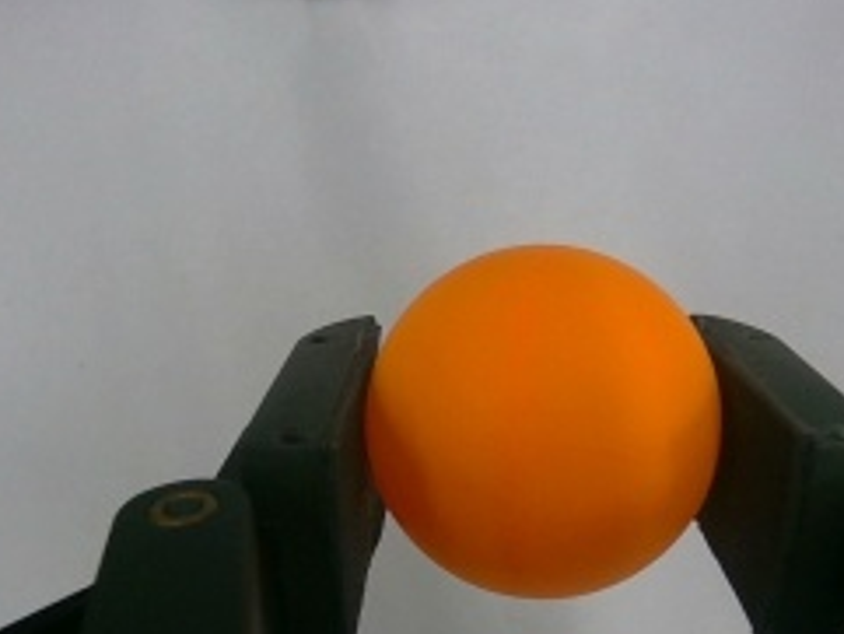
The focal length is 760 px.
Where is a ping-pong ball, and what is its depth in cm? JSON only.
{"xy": [544, 404], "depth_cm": 8.4}
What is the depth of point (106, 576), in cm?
6.5
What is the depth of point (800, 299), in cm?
20.4
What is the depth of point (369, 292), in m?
0.213
